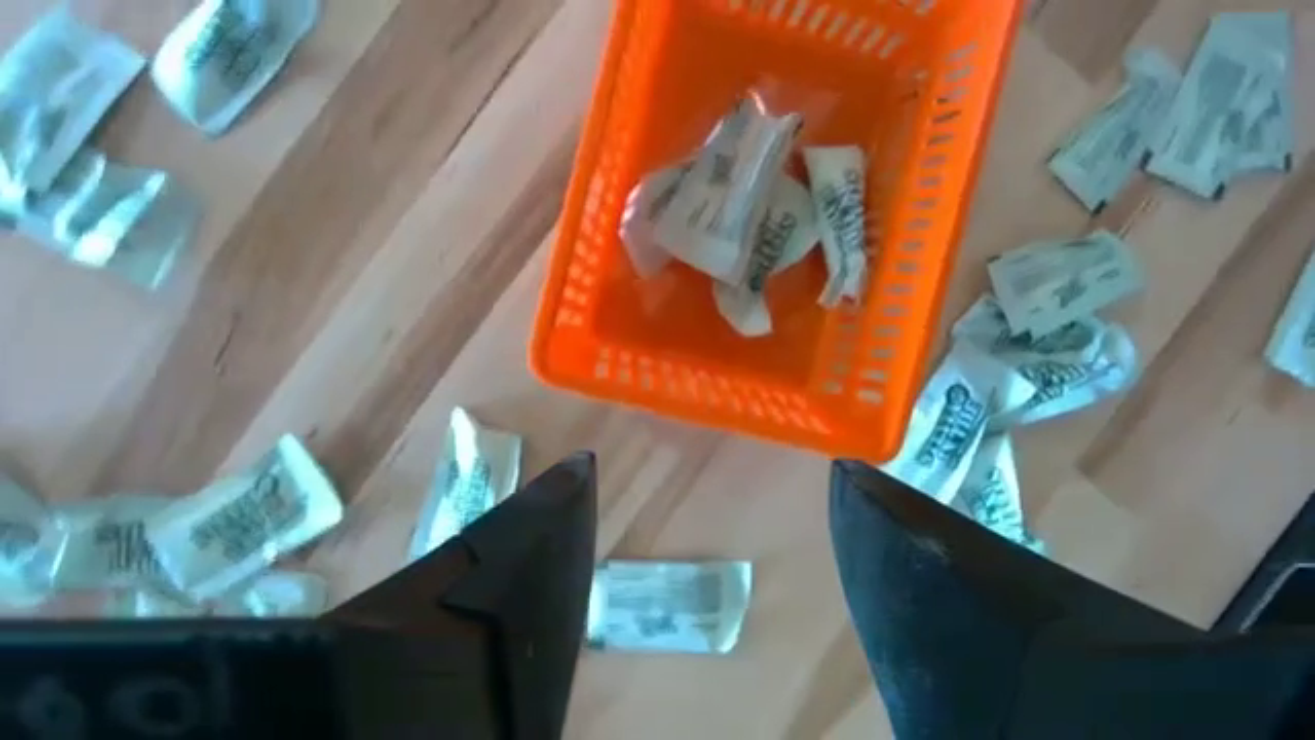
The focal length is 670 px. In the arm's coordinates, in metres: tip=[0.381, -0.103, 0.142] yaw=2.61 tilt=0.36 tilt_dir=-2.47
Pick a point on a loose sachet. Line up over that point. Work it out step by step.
Loose sachet: pixel (662, 605)
Going straight down, the gripper lands at: (640, 422)
Offset right in the picture ≈ 0.008 m
Offset up in the picture ≈ -0.069 m
Picture right, in the arm's axes = (cos(yaw), sin(yaw)) = (cos(2.61), sin(2.61)) = (-0.862, 0.507)
Picture up, in the arm's axes = (-sin(yaw), cos(yaw)) = (-0.507, -0.862)
Move = offset right × picture right + offset up × picture up = 0.008 × (-0.862, 0.507) + (-0.069) × (-0.507, -0.862) = (0.028, 0.064) m
Goal = tip + move = (0.381, -0.103) + (0.028, 0.064) = (0.409, -0.039) m
Distance to move = √(0.028² + 0.064²) = 0.070 m
Lined up before moving (within 0.02 m)? 0.070 ≥ 0.02, so no
